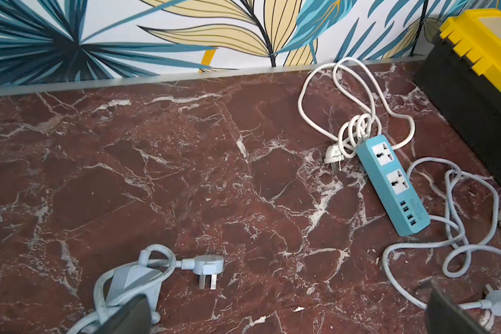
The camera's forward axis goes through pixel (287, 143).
Determine the 3D coordinates of the plug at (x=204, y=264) in the camera frame, defined as x right, y down, z forward, and express them in inches. (-3.9, 5.3, 13.1)
I need the 3D location of the power strip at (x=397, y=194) in the camera's coordinate frame (x right, y down, z forward). What is it in inches? (7.1, 2.9, 18.0)
